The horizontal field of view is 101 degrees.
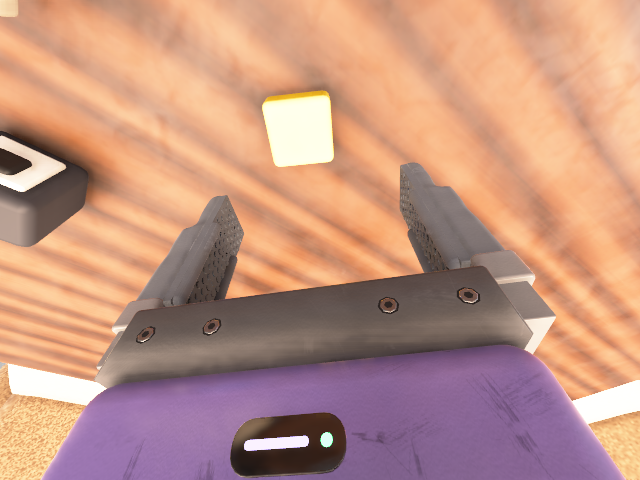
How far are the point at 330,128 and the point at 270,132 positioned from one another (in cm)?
4.5

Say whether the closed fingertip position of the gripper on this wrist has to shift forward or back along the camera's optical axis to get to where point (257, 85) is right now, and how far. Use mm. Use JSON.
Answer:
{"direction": "forward", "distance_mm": 49}

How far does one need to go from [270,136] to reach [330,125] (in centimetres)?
4.6

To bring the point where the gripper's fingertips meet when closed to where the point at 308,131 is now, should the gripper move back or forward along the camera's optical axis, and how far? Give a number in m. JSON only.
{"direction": "forward", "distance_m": 0.047}

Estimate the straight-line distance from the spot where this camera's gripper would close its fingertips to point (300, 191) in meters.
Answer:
0.111

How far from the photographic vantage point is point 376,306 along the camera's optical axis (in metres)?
0.061

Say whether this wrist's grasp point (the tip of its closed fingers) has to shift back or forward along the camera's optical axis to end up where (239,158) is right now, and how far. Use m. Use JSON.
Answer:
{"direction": "forward", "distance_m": 0.085}

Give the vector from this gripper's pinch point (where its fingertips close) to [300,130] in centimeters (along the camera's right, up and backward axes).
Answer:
(-1.2, 6.0, -4.7)

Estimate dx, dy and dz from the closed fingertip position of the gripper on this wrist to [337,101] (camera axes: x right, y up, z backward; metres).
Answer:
(0.016, 0.088, -0.057)

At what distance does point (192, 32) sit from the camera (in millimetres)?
181

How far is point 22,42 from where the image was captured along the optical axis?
7.20 inches

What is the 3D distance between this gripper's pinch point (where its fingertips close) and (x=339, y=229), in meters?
0.139

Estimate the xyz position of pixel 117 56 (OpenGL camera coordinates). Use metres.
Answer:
(-0.145, 0.131, -0.189)

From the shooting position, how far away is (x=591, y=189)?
26.2 centimetres

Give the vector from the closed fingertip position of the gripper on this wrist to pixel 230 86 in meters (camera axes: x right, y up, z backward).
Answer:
(-0.066, 0.095, -0.050)

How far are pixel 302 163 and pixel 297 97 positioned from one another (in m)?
0.048

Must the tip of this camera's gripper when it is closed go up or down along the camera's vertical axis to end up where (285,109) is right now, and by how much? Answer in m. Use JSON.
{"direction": "up", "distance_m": 0.072}

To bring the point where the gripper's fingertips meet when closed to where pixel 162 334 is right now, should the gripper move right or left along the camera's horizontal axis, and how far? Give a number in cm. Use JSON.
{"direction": "left", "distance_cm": 3.7}

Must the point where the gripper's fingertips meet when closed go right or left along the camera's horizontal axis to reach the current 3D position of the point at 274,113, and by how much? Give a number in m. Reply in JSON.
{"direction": "left", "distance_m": 0.030}

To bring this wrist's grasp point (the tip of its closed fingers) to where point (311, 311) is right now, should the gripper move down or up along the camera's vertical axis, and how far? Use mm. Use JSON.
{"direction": "down", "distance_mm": 39}
